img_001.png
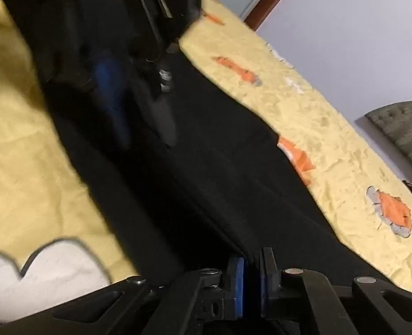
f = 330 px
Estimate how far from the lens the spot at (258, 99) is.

17.8 in

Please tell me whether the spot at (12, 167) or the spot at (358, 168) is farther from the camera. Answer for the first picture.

The spot at (358, 168)

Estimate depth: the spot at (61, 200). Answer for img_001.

6.3 in

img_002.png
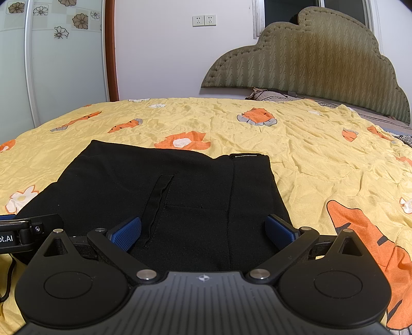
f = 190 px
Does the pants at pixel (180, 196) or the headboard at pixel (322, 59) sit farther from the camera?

The headboard

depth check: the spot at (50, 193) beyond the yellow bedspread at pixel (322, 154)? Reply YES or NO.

NO

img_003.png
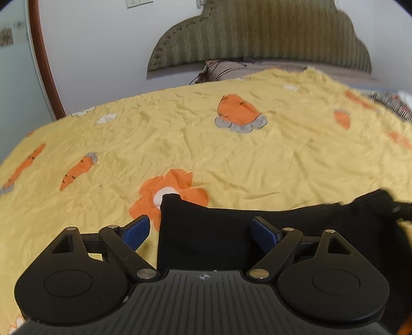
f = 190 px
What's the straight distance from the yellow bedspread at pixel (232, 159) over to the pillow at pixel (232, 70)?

30.1 in

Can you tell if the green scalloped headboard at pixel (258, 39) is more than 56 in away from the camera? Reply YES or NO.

NO

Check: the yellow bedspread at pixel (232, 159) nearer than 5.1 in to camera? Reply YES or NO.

NO

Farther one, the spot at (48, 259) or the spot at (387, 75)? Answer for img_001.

The spot at (387, 75)

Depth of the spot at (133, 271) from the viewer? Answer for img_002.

2.3 in

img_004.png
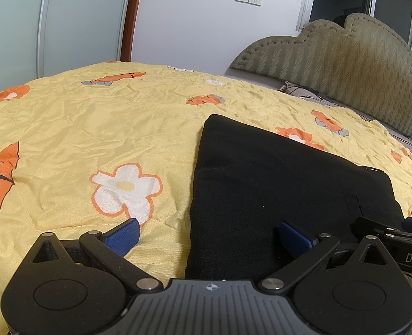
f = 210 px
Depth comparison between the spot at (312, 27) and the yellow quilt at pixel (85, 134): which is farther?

The spot at (312, 27)

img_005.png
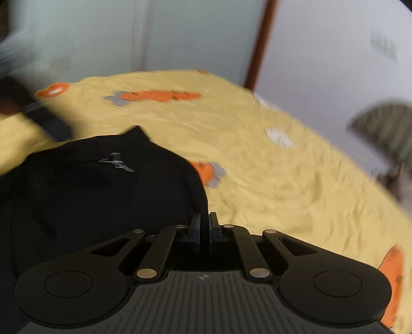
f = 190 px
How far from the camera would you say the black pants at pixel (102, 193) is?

6.4 in

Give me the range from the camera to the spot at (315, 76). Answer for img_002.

43.9 in

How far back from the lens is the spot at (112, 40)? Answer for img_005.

22.4 in

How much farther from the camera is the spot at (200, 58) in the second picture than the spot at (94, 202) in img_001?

41.4 in

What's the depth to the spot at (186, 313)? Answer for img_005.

1.6 in

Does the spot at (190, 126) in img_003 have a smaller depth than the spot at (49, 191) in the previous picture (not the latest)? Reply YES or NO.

NO

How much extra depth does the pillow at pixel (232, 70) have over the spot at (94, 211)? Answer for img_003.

24.5 in

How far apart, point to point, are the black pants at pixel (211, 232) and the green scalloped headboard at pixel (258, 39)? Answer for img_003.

52.4 in

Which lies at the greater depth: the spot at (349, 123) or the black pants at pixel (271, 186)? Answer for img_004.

The spot at (349, 123)

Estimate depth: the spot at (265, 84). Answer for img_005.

46.2 in

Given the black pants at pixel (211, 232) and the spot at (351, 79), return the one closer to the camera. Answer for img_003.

The black pants at pixel (211, 232)

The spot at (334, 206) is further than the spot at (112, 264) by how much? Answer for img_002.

4.6 in

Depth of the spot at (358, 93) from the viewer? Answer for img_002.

43.3 in

